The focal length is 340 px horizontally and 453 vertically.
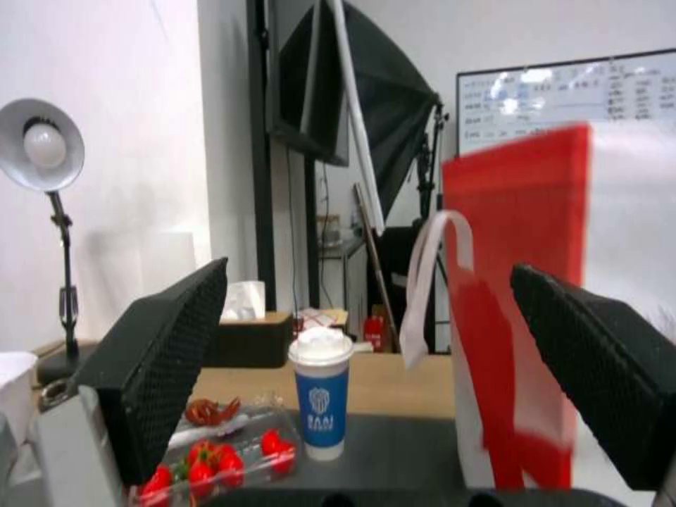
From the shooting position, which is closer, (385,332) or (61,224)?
(61,224)

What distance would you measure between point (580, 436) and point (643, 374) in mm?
134

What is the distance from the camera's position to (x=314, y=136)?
1060mm

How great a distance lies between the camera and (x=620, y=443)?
0.256 ft

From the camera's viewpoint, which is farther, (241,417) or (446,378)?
(446,378)

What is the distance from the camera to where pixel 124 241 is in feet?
2.956

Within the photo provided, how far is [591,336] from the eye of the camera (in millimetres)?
86

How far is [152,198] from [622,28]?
2.835 metres

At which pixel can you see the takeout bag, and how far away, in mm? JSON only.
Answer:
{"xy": [521, 204], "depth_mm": 204}

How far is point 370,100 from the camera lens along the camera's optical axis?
124.1cm

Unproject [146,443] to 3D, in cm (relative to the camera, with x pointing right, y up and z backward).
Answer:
(-4.0, -3.0, -7.1)

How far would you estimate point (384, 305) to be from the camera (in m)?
2.794

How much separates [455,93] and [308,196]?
141.4cm

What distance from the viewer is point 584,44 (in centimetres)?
223.1

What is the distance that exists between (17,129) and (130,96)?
0.999ft

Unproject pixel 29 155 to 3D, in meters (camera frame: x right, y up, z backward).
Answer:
(-0.542, 0.133, -0.592)

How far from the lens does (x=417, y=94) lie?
1317 millimetres

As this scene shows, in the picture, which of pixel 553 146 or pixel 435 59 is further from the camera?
pixel 435 59
